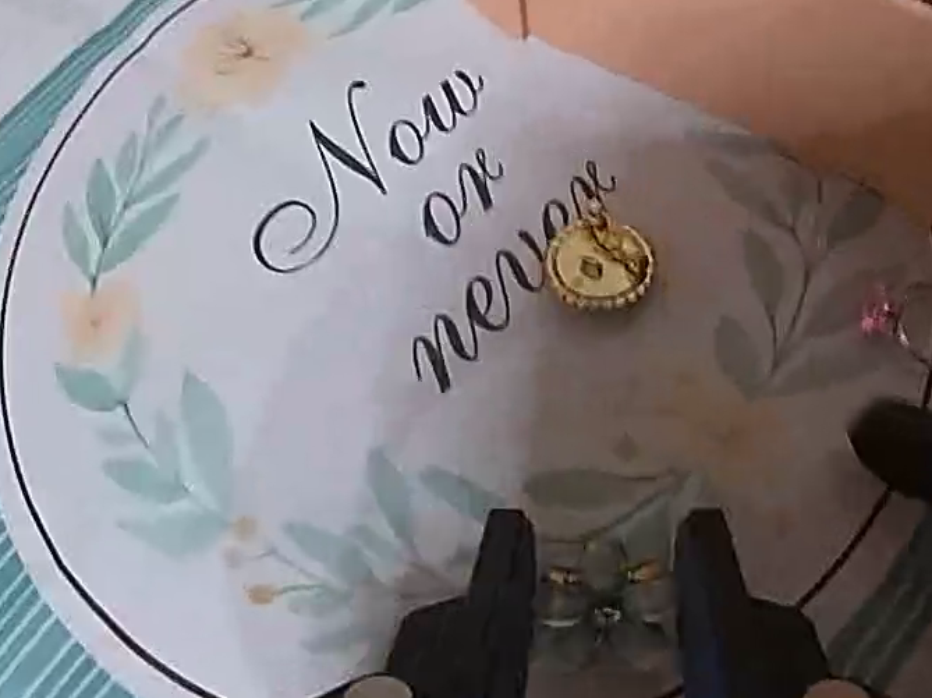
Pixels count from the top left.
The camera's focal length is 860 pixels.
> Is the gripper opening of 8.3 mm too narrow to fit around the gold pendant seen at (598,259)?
Yes.
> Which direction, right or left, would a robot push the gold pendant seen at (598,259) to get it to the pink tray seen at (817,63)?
Right.
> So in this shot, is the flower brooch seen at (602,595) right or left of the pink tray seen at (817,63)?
Left.
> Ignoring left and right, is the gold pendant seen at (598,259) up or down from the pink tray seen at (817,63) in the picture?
Down.
